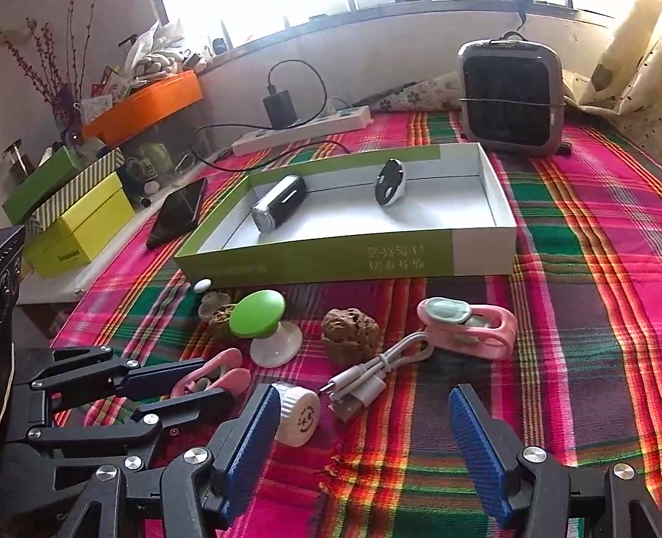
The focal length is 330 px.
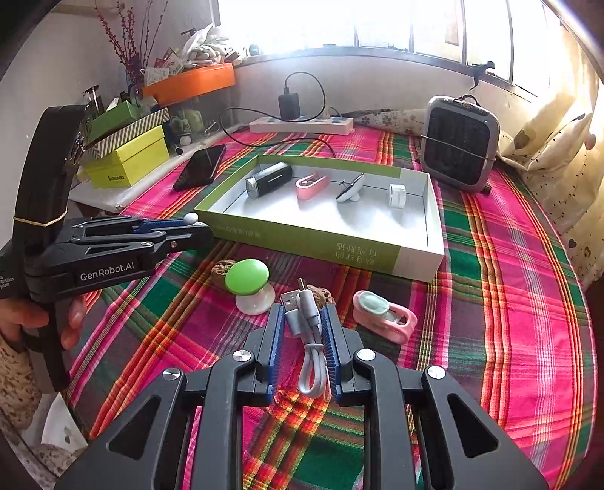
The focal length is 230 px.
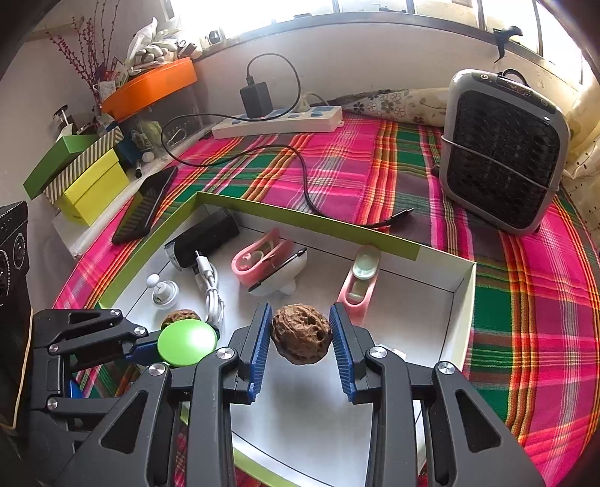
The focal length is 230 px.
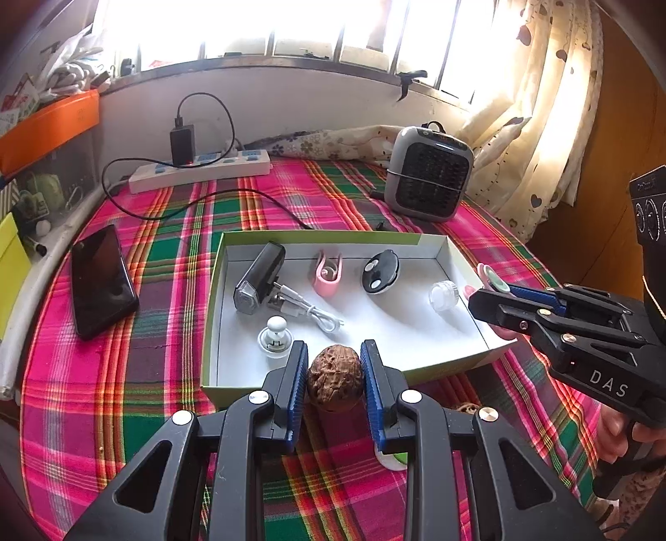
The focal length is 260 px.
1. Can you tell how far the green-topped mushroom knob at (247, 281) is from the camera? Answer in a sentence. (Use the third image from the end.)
The green-topped mushroom knob at (247, 281) sits 16.3 centimeters from the camera.
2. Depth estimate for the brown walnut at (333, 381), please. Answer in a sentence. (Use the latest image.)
The camera is separated from the brown walnut at (333, 381) by 9.7 centimeters.
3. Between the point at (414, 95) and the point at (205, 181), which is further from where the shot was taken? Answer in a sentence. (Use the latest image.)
Comparing the point at (205, 181) with the point at (414, 95), the object at greater depth is the point at (414, 95).
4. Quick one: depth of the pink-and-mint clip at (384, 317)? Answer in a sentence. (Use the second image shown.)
From where the picture was taken, the pink-and-mint clip at (384, 317) is about 14.5 centimeters away.
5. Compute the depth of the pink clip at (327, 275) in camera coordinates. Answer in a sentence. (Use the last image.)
The pink clip at (327, 275) lies at roughly 23.2 centimeters from the camera.
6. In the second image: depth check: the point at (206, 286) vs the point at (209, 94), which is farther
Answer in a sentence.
Out of the point at (206, 286) and the point at (209, 94), the one further from the camera is the point at (209, 94).
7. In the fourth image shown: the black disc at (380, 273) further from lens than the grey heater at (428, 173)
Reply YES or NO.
NO
